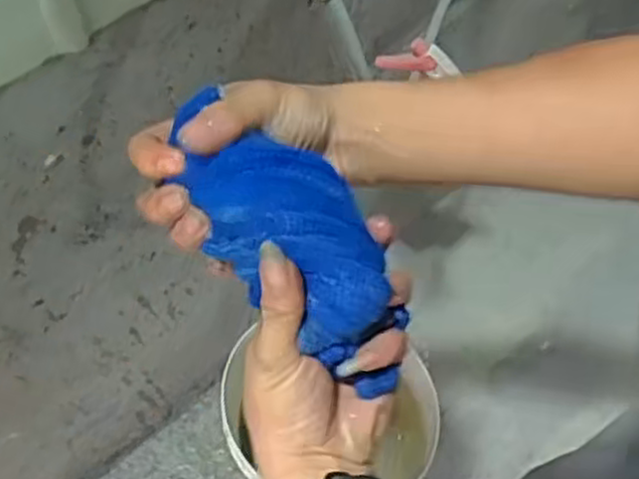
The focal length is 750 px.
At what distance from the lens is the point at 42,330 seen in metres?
0.793

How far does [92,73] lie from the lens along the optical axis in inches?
22.73

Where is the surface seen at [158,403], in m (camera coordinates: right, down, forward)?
(-0.255, 0.261, 1.171)

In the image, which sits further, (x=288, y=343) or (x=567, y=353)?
(x=567, y=353)

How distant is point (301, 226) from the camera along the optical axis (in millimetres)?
355

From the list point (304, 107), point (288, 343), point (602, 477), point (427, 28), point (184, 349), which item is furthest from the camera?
point (184, 349)

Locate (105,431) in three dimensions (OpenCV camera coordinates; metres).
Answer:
(-0.324, 0.291, 1.116)

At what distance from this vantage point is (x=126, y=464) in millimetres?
1266

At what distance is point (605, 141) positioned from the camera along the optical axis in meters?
0.418

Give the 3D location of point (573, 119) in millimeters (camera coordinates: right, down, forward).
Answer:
(140, -66, 417)

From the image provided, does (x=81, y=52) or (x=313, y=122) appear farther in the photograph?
(x=81, y=52)

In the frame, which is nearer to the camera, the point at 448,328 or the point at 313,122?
the point at 313,122

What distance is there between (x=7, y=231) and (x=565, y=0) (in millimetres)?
942

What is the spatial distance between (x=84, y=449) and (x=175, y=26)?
2.449ft

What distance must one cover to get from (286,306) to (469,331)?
3.648 feet

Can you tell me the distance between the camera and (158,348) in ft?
3.426

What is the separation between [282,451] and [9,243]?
0.398 metres

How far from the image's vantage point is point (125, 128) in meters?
0.629

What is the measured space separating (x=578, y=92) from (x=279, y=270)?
8.00 inches

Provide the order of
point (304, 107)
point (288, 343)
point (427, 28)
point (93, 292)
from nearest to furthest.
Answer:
point (288, 343) < point (304, 107) < point (93, 292) < point (427, 28)

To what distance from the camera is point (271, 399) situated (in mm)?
354

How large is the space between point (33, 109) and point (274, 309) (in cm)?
31.7

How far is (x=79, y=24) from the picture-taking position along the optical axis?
521 millimetres
